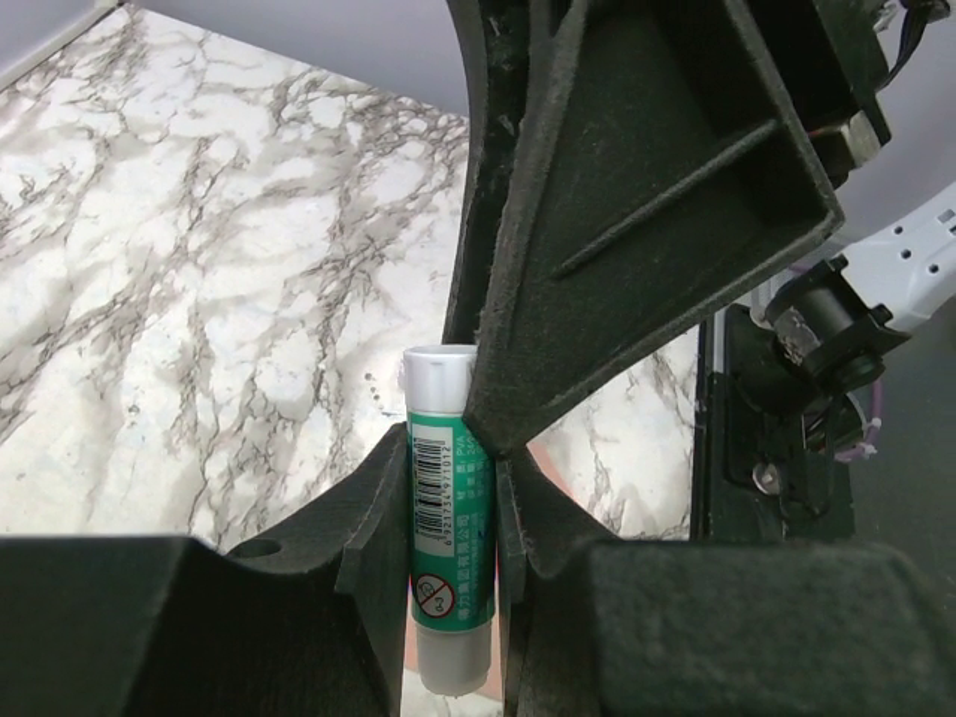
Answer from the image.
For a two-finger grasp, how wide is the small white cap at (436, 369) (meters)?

0.014

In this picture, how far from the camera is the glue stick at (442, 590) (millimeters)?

43

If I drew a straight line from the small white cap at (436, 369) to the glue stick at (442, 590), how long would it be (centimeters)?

7.7

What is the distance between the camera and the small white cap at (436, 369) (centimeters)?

11.8

